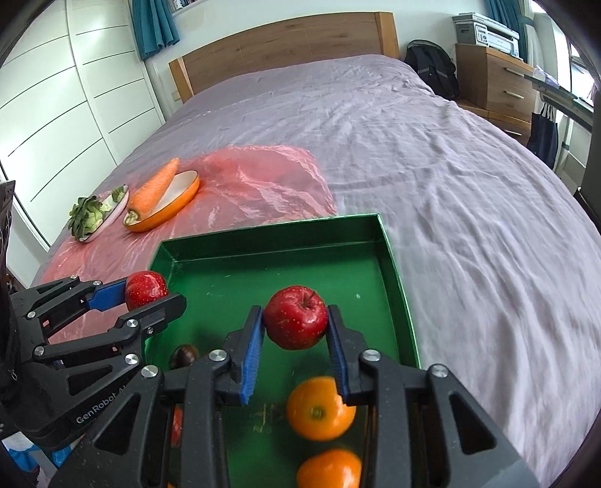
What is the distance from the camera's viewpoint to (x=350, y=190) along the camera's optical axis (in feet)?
0.884

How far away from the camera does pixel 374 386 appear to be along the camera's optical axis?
6.0cm

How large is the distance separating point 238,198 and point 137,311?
20.5cm

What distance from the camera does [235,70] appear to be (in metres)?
1.166

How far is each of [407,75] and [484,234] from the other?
42.28 inches

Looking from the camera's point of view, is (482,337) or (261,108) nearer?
(482,337)

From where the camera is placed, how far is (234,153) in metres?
0.346

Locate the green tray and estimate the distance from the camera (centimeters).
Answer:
(394, 263), 15.3 centimeters

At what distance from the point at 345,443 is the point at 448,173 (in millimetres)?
326

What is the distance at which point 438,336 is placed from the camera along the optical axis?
0.445 ft

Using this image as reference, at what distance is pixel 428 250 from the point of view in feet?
0.607

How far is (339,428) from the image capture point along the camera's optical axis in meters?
0.092

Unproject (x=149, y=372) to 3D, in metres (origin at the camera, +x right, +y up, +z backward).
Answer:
(-0.050, -0.042, -0.060)

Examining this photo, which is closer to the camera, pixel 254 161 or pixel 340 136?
pixel 254 161

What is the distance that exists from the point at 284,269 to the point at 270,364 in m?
0.086

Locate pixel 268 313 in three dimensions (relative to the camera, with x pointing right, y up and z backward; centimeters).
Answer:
(-1.1, -2.8, -10.3)

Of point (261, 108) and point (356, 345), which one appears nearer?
point (356, 345)

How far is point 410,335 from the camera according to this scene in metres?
0.120
